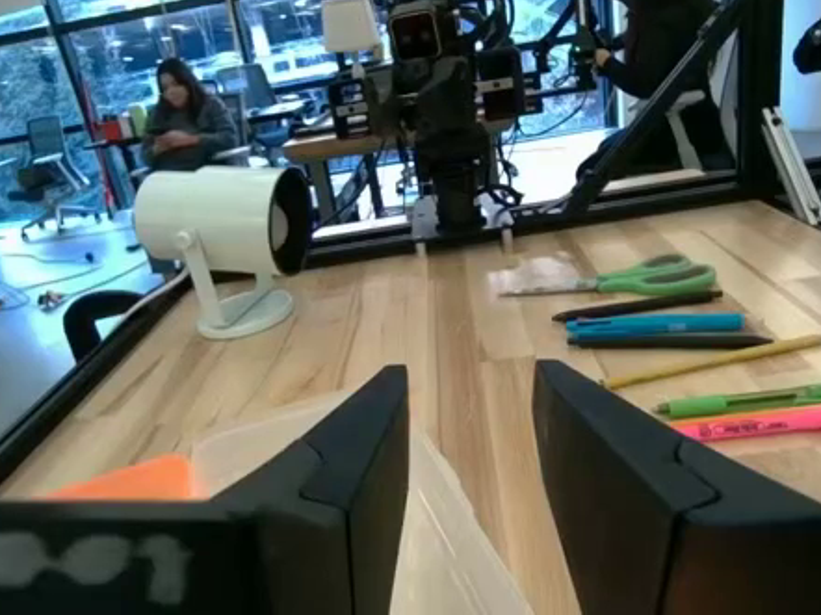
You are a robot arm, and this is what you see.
1. Confirm or deny: the cylinder is wider than 260 mm.
nope
2. How far does the camera sit from the cylinder?
~560 mm
